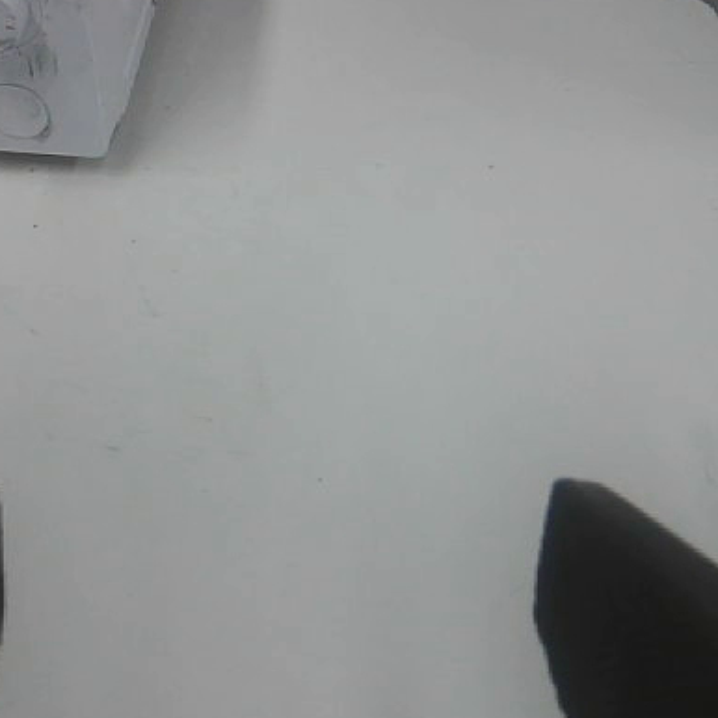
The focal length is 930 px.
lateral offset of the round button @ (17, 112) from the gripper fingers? 0.129 m to the left
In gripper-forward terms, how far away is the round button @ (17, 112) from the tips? 0.413 m
